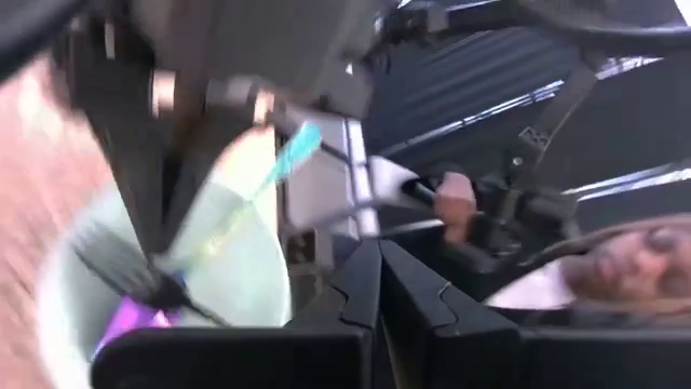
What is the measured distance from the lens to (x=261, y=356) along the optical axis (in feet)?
0.115

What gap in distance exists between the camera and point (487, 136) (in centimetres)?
213.2

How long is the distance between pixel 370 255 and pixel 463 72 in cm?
249.9

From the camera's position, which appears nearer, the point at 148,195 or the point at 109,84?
the point at 109,84

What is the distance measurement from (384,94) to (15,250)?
2.498 meters

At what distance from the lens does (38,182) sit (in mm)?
215

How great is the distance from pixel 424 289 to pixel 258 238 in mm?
233

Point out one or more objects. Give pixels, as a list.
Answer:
- teal utensil (283, 157)

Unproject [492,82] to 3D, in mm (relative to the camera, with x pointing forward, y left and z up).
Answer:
(2215, -923, 734)

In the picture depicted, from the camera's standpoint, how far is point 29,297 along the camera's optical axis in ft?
0.657

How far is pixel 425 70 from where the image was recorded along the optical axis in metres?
2.435

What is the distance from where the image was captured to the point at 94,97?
12.8 centimetres

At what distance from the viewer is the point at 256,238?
288 millimetres

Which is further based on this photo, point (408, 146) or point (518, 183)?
point (408, 146)

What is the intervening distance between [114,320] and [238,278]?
8.9 cm

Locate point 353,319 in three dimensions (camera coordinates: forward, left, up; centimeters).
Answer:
(6.0, -0.1, -2.1)

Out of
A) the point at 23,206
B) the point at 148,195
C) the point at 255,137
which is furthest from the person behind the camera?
the point at 255,137

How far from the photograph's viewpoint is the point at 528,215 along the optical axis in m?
0.633
